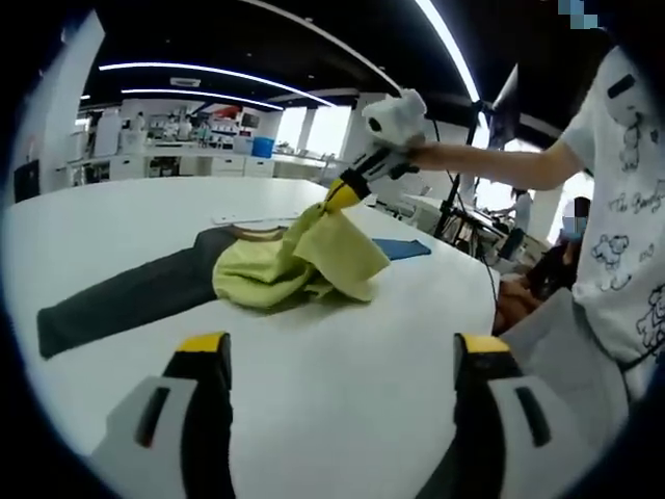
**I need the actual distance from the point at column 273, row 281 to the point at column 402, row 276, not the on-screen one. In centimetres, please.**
roughly 27.9 centimetres

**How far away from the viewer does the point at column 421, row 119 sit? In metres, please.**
0.237 metres or so.

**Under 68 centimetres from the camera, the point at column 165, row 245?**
yes

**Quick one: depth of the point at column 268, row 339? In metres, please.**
I'd say 0.227 metres.

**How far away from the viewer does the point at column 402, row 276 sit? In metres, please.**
It's 0.465 metres away.

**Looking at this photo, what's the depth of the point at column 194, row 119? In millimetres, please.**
Estimated at 4201 millimetres.

